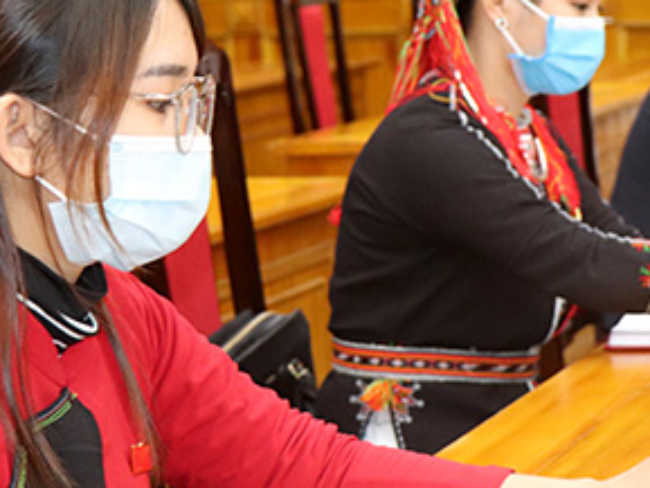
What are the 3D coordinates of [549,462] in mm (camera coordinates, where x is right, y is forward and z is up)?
(220, 1573, -214)

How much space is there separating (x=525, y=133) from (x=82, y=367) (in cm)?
102

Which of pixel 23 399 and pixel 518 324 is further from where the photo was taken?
pixel 518 324

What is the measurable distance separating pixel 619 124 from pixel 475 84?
280cm

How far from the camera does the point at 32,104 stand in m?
1.19

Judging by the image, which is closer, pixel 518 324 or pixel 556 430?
pixel 556 430

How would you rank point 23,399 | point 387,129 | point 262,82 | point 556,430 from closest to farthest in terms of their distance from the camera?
1. point 23,399
2. point 556,430
3. point 387,129
4. point 262,82

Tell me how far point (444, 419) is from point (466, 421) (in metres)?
0.03

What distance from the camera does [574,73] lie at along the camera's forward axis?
213cm

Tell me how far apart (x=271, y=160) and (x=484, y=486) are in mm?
4517

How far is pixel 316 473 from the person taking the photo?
1415 millimetres

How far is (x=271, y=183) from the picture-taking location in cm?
362

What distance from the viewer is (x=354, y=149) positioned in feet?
13.3

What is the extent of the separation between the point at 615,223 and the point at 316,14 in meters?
2.89

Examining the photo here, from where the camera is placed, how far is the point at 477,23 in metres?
2.14

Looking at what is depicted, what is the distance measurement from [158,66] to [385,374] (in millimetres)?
937

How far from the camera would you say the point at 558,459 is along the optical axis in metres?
1.58

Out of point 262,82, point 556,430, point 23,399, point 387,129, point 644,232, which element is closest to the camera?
point 23,399

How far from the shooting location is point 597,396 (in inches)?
70.7

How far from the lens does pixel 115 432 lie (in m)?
1.28

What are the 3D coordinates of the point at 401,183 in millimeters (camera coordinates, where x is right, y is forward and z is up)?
(96, 2036, 77)

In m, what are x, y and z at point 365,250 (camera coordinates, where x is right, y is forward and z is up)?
(0.05, 2.11, -0.01)
